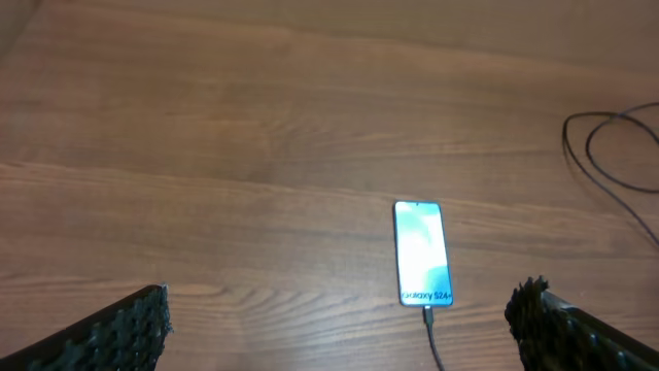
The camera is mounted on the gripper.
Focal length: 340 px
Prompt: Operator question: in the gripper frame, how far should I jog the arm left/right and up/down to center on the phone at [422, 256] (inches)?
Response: right by 5.4 inches, then down by 9.4 inches

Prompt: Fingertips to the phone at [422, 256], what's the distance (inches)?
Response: 16.9 inches

